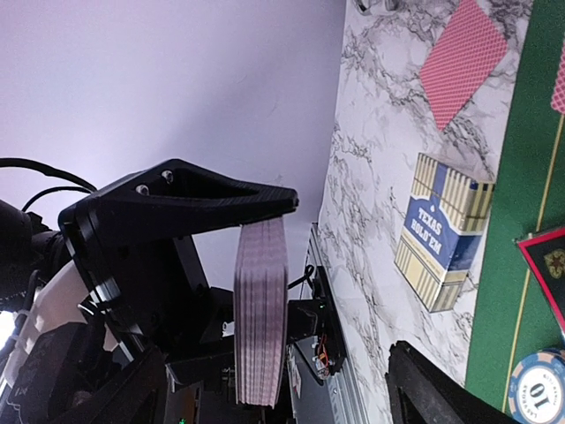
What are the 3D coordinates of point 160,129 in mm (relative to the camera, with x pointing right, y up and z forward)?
(-215, 150, 529)

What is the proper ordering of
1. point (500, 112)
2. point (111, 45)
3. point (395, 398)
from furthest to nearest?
1. point (111, 45)
2. point (500, 112)
3. point (395, 398)

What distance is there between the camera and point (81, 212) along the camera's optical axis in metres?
0.107

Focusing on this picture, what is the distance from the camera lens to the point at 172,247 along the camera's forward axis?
0.519ft

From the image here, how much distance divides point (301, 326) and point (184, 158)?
1.585 ft

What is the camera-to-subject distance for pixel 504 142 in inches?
5.13

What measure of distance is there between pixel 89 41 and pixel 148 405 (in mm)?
590

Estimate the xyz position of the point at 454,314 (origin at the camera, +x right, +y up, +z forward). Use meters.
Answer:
(0.119, -0.070, 0.171)

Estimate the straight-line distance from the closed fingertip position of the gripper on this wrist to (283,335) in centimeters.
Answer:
1.9

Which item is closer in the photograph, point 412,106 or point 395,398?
point 395,398

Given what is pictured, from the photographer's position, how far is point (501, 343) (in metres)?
0.121

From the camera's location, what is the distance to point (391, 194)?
28.1 centimetres

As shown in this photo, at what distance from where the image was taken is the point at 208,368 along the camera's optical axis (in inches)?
5.32

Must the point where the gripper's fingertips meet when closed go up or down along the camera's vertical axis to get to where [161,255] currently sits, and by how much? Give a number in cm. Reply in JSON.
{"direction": "up", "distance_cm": 2.8}

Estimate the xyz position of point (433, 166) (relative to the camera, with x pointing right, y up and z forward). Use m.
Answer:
(0.103, 0.028, 0.178)

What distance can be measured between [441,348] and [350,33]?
0.413 metres

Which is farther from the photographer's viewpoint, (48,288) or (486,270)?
(486,270)

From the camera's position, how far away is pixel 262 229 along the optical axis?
10.6 centimetres

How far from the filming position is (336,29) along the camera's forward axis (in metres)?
0.447

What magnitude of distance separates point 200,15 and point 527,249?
52.7 cm

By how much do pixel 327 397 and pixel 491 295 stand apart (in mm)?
399

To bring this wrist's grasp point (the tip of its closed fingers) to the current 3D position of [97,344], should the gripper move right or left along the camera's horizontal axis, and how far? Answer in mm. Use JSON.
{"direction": "left", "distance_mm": 67}

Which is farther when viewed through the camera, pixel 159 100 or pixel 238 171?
pixel 238 171

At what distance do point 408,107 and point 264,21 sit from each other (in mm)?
324

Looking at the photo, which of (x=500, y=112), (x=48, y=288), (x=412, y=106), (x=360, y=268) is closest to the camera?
(x=48, y=288)

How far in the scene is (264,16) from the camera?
0.433m

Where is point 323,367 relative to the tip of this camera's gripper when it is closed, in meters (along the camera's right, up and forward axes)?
(0.072, -0.186, 0.320)
